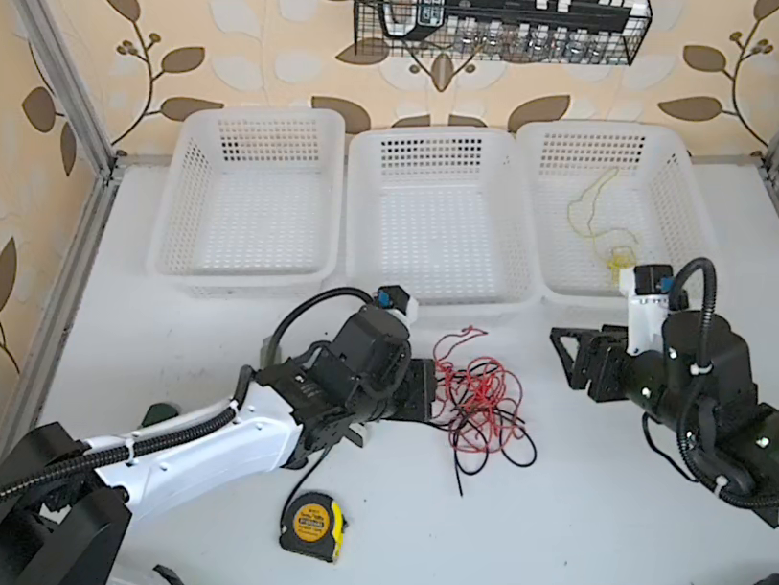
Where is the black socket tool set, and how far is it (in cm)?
(533, 12), 83.7 cm
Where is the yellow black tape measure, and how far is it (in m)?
(313, 526), 0.816 m
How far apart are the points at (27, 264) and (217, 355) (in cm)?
31.3
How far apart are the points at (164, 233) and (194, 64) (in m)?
0.285
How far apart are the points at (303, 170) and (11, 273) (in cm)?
46.5
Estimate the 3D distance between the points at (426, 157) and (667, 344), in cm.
60.2
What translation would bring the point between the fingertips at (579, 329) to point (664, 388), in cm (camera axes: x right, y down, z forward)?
3.3, 3.1, -17.0
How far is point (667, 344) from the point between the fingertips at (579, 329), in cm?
20.3
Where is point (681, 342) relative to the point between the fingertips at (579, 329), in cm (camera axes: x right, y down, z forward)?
3.6, -1.6, -20.3
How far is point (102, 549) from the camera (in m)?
0.430
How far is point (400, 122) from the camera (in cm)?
119.5
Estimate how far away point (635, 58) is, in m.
0.896
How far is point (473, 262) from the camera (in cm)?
109.0
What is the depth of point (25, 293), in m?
1.032
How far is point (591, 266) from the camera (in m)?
1.076
